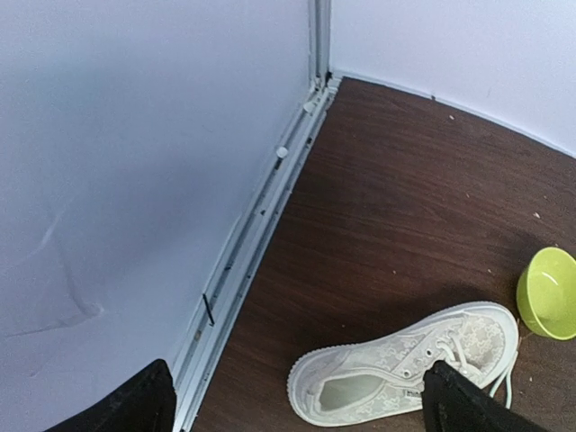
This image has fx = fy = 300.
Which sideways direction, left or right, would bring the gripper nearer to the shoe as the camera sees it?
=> Right.
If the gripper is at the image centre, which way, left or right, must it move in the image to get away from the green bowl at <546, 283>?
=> Left.
